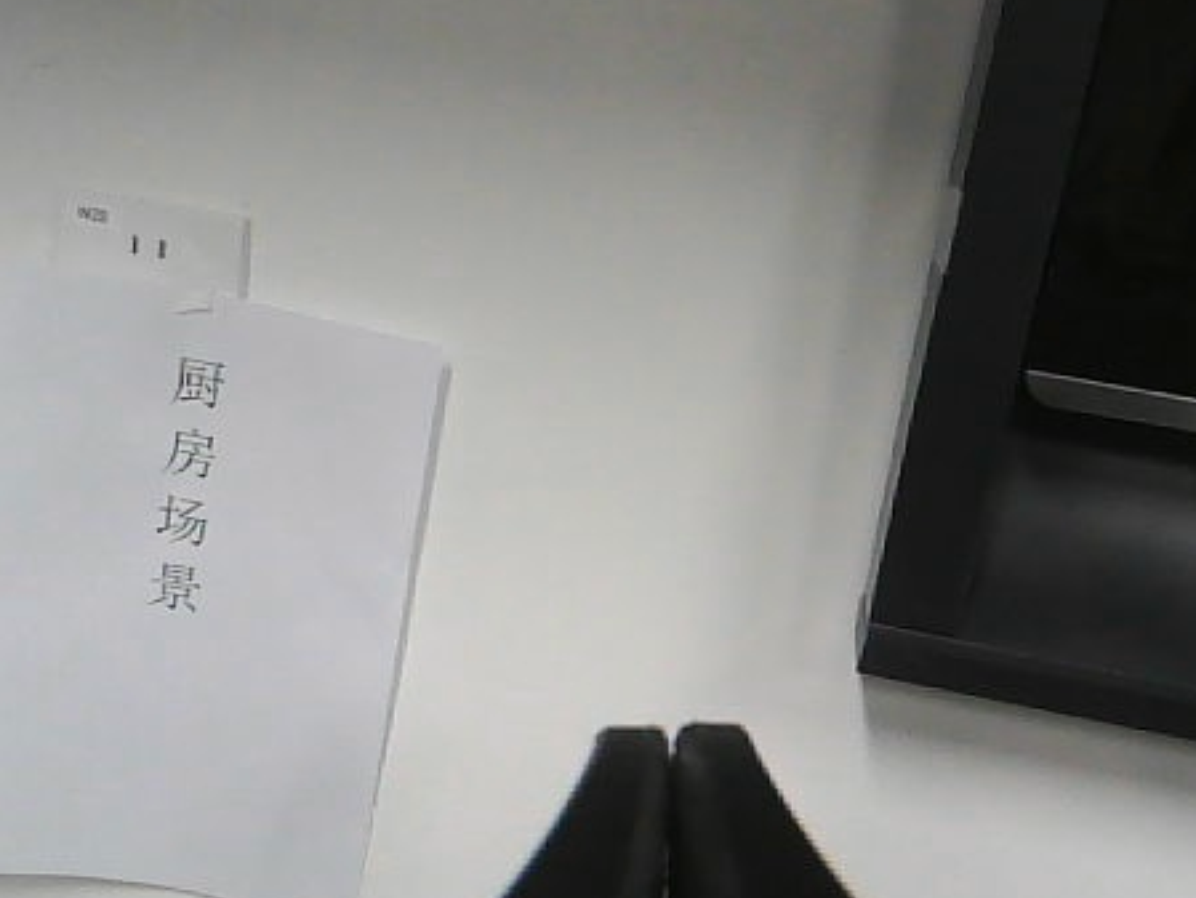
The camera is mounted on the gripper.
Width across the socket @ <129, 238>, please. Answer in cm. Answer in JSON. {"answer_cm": 3.4}
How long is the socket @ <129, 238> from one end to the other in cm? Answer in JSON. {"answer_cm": 8.6}
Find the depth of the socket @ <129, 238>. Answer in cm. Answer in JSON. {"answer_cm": 58.0}
